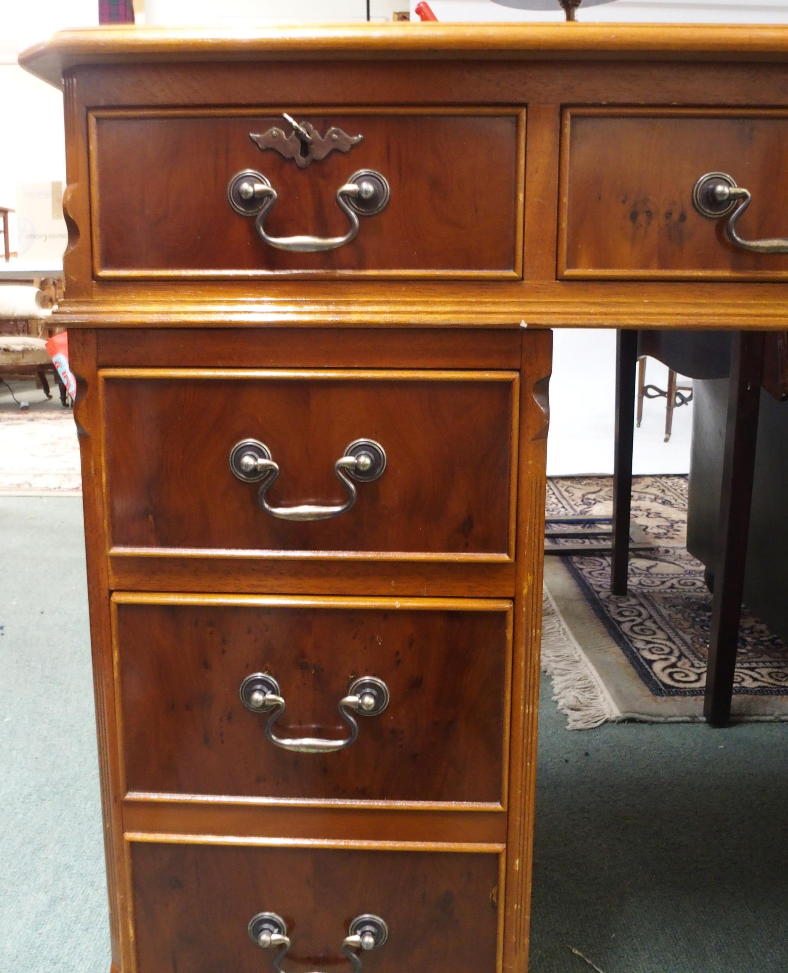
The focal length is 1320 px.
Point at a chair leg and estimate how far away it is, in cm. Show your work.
Location: (732, 522)
Opposite edges: (715, 726), (750, 332)
Size in the image = sqrt((750 - 715)^2 + (726 - 332)^2) = 396 px
True size ≈ 46.7 cm
Depth = focal length * true size / size in the image = 1320 * 46.7 / 396 = 155.7 cm
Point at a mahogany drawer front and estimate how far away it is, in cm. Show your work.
Location: (225, 242)
Opposite edges: (93, 195), (522, 193)
Size in the image = sqrt((522 - 93)^2 + (195 - 193)^2) = 429 px
True size ≈ 33.1 cm
Depth = focal length * true size / size in the image = 1320 * 33.1 / 429 = 101.8 cm
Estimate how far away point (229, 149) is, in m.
1.018
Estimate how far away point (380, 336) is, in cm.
103.7
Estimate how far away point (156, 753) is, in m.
1.085
